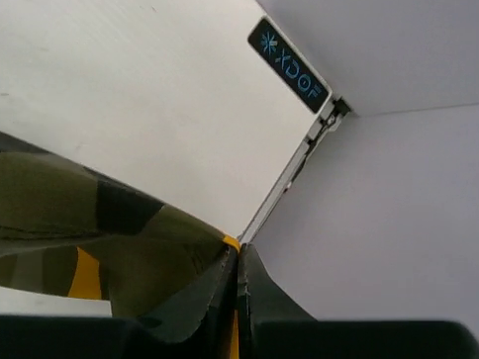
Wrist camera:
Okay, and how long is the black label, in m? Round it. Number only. 0.11
